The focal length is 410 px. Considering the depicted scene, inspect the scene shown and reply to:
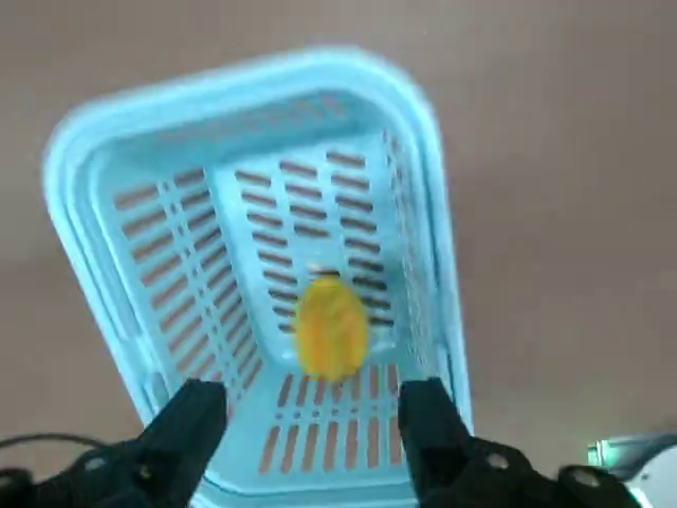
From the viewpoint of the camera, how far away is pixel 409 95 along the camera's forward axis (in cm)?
20.5

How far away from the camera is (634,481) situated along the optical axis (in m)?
0.48

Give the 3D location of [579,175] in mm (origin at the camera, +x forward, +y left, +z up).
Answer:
(378, -221, 78)

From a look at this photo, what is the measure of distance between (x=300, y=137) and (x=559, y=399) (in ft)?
1.34

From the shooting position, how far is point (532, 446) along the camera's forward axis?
1.618 feet

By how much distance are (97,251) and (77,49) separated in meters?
0.24

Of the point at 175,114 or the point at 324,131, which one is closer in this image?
the point at 175,114

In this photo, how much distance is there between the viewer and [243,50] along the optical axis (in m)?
0.37

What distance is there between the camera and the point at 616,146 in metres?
0.37

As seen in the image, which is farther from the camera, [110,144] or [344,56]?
[110,144]

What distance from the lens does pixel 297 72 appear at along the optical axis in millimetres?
204

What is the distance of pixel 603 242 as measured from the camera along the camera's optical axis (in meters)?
0.40

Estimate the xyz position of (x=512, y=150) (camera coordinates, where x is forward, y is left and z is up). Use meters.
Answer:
(0.376, -0.158, 0.099)

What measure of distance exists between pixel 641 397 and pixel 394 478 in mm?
326

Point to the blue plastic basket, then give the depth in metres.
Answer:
[75,242], 0.251 metres

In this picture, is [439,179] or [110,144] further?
[110,144]

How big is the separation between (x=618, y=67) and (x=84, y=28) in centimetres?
47.5

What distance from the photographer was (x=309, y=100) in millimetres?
225
